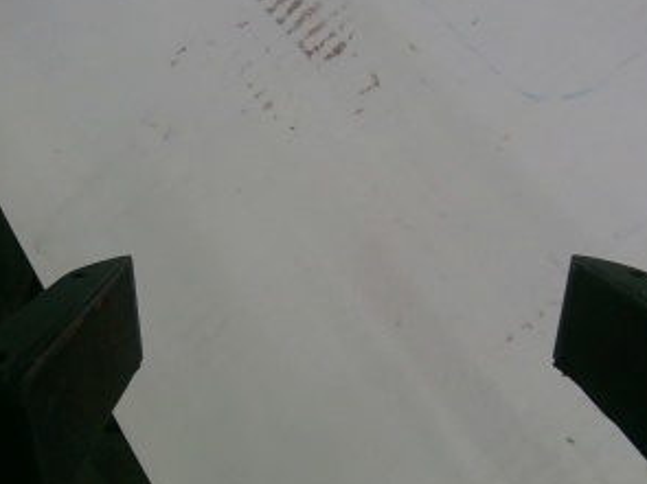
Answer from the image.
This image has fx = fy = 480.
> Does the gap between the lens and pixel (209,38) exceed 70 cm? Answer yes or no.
No
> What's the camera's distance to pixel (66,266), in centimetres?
29.6
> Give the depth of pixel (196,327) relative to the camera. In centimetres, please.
27.6
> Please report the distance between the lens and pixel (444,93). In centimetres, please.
28.5
